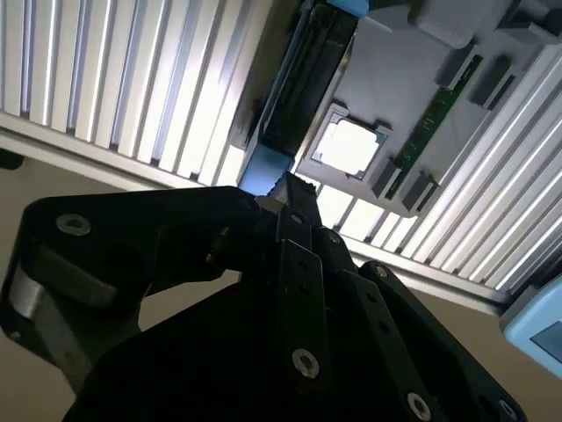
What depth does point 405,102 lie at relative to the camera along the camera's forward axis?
0.30 metres

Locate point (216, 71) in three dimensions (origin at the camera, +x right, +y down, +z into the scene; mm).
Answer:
(-55, -119, 301)

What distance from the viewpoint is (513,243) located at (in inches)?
15.27

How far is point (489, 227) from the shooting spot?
378 millimetres

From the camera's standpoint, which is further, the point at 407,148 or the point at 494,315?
the point at 494,315

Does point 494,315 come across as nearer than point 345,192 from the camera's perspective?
No

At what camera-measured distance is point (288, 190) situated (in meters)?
0.15

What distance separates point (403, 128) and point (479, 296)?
0.26 m

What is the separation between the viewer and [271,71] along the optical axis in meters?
0.30

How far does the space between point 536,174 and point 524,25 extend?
0.15 meters

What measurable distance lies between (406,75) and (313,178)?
4.75 inches

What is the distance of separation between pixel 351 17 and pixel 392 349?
131 millimetres

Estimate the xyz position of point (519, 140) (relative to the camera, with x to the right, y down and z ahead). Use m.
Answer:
(0.226, -0.065, 0.325)

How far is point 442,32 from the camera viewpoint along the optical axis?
27.5cm

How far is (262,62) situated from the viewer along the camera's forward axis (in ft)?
0.97

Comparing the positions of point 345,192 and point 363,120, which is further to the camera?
point 345,192

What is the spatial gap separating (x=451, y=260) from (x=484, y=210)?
0.226ft

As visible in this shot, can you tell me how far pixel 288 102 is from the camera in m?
0.16

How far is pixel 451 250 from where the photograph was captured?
39.2cm

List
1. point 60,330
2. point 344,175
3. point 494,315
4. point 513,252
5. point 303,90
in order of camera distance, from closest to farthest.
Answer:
1. point 60,330
2. point 303,90
3. point 344,175
4. point 513,252
5. point 494,315

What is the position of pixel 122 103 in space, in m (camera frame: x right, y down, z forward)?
(-0.144, -0.097, 0.317)

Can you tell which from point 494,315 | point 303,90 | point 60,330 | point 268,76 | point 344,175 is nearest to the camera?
point 60,330

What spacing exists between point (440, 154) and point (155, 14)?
0.28 m
